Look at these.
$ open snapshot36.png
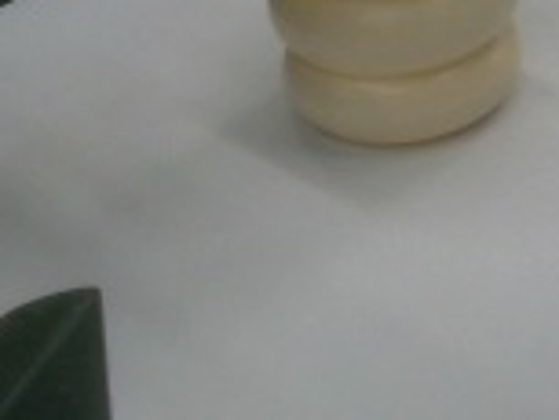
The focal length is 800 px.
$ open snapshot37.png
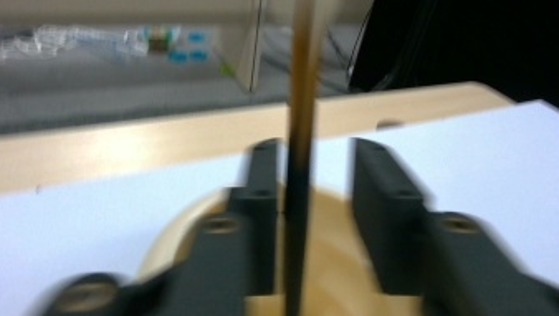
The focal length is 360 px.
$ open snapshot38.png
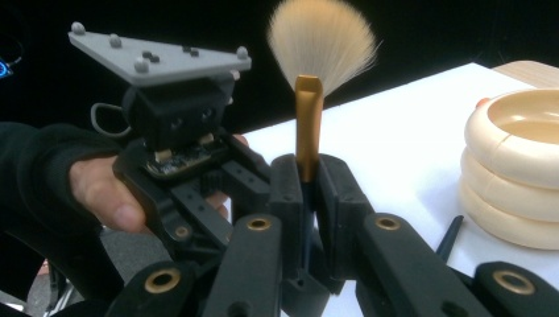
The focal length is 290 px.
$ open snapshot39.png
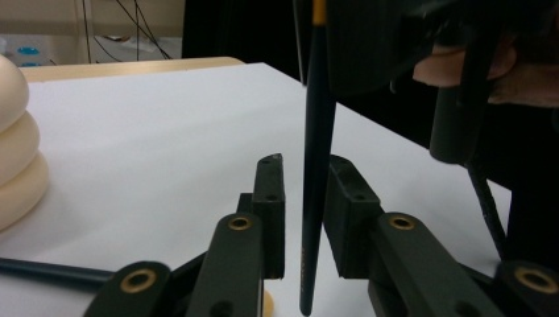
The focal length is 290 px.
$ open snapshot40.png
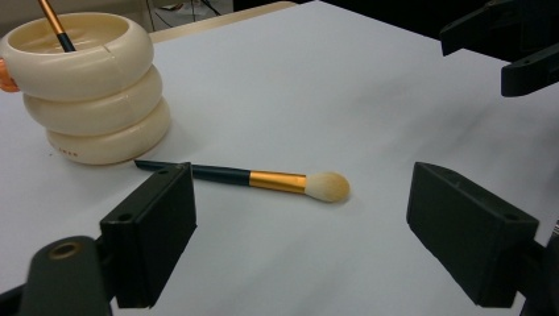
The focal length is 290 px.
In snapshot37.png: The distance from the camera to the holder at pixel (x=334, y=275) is 16.0 centimeters.
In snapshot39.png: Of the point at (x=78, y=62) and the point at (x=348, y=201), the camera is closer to the point at (x=348, y=201).
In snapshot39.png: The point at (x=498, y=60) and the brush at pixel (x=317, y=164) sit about 10.9 centimeters from each other.
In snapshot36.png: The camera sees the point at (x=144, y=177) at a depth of 35.0 centimeters.
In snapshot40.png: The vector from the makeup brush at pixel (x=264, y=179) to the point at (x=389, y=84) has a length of 24.2 centimeters.
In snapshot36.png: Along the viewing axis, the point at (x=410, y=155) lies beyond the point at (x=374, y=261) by 4.5 centimeters.
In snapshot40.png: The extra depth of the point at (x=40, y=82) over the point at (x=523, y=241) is 12.3 centimeters.
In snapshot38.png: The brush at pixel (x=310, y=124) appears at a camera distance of 8.4 centimeters.
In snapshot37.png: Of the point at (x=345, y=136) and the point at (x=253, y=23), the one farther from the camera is the point at (x=253, y=23).
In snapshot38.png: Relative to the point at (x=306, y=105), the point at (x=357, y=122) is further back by 35.6 centimeters.
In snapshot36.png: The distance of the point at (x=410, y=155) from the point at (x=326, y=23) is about 6.3 centimeters.
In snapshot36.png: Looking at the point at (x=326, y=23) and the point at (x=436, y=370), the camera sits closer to the point at (x=436, y=370).
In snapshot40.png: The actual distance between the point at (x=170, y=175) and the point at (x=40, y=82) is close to 17.1 centimeters.
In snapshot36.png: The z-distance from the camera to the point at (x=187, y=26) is 45.9 centimeters.
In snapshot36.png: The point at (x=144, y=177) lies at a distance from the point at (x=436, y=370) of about 16.7 centimeters.
